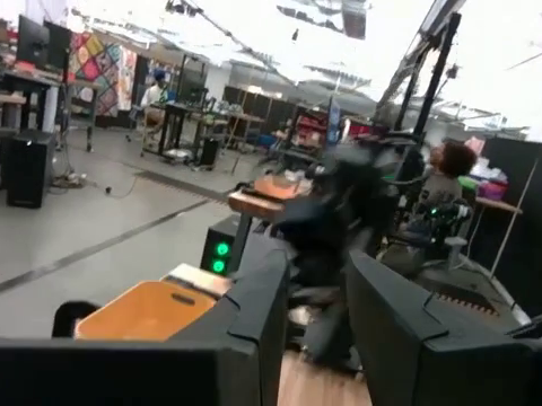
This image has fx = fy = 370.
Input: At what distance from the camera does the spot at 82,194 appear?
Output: about 369 cm
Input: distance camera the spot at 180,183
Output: about 494 cm
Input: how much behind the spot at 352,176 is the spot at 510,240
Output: about 318 cm
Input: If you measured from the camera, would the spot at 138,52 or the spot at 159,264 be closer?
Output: the spot at 159,264
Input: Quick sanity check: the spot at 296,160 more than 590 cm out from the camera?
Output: no
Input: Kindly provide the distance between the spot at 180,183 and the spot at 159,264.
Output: about 239 cm
